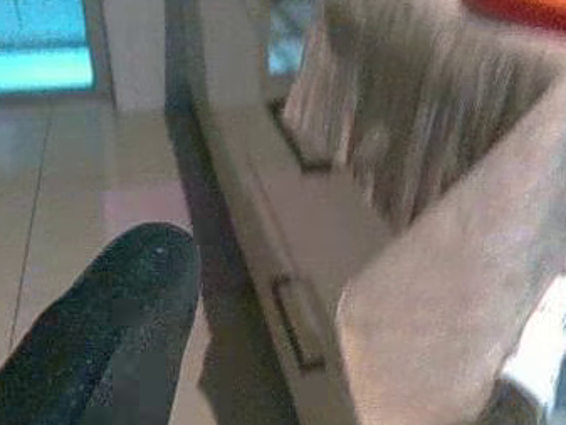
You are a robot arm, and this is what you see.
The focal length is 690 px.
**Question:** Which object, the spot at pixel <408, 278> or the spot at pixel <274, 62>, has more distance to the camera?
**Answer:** The spot at pixel <274, 62>.

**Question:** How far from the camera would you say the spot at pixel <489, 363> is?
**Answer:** 9.7 inches.

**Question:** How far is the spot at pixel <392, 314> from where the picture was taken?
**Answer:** 10.2 inches.

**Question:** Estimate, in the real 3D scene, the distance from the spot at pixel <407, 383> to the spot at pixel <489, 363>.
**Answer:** 1.2 inches.

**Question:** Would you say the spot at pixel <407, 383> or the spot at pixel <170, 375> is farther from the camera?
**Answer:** The spot at pixel <407, 383>.

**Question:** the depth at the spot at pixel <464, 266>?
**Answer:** 9.8 inches.

